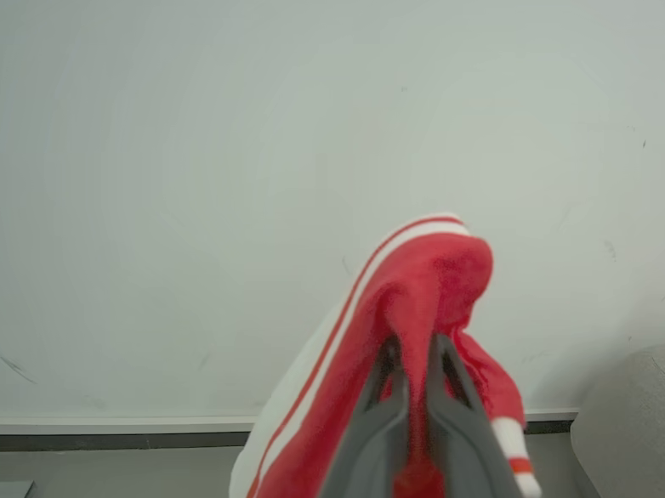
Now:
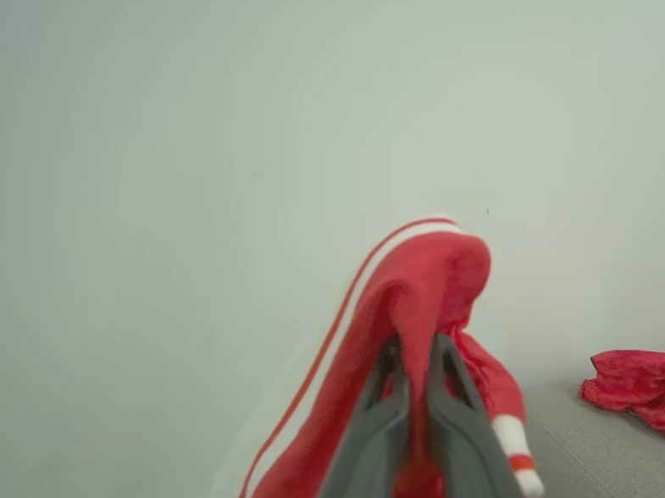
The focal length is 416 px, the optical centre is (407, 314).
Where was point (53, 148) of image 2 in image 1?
[224, 57]
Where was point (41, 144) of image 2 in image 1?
[213, 52]
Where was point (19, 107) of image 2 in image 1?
[196, 14]
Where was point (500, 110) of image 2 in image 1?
out of view
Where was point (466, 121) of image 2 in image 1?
[634, 37]
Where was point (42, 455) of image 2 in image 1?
[194, 351]
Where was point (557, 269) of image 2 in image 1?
out of view
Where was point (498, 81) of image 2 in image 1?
out of view
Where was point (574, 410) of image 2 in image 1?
out of view
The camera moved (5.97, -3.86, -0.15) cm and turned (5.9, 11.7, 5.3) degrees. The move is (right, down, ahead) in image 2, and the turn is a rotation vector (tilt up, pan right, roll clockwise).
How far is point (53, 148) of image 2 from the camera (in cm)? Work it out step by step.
In image 1: (224, 57)
Lens distortion: too large to triangulate
Estimated depth ≈ 42.1 cm
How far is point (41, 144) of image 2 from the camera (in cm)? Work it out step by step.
In image 1: (213, 52)
Lens distortion: too large to triangulate
Estimated depth ≈ 41.6 cm
